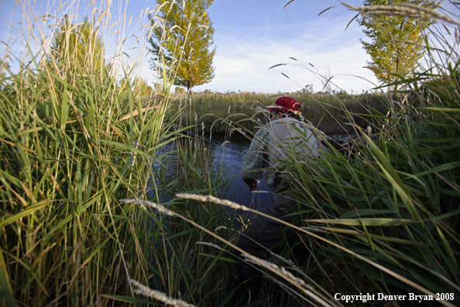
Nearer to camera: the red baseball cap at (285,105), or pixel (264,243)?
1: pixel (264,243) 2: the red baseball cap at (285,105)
1: pixel (264,243)

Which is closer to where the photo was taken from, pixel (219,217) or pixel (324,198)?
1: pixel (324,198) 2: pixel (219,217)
1: pixel (324,198)

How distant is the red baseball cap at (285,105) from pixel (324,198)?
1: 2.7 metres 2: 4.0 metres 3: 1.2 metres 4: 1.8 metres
3: 1.2 metres

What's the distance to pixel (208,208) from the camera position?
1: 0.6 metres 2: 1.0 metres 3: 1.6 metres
3: 1.6 metres

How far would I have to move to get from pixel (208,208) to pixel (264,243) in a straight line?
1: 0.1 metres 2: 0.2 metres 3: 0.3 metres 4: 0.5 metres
4: 0.5 metres

